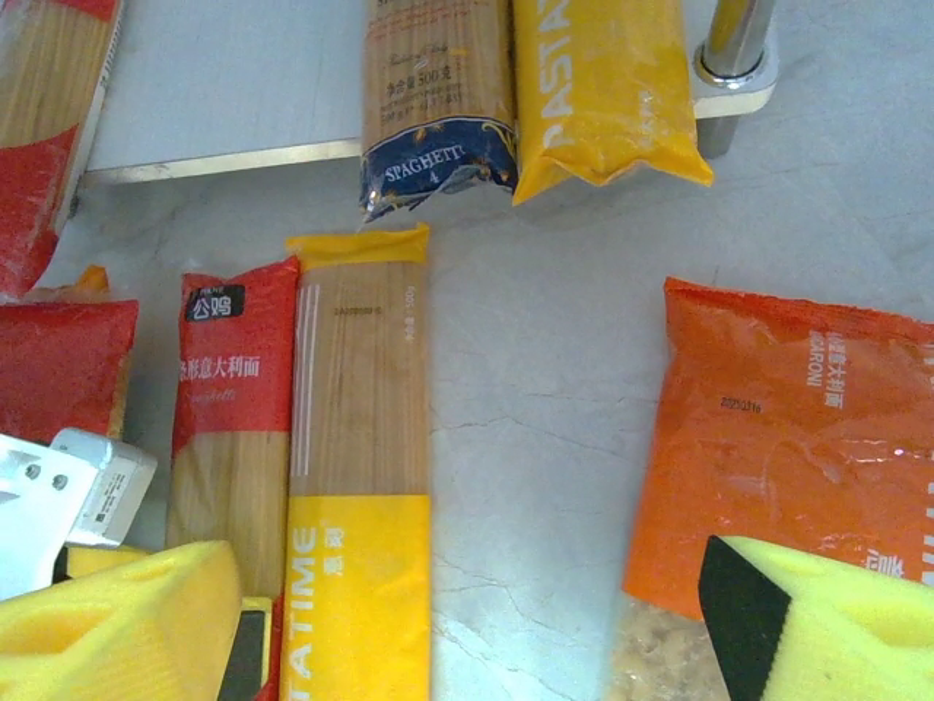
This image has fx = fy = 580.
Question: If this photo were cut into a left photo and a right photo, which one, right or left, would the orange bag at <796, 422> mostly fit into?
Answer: right

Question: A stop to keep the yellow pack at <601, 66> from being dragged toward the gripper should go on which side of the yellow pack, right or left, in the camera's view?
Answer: left

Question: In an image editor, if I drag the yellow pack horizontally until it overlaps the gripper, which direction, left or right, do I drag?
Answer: left

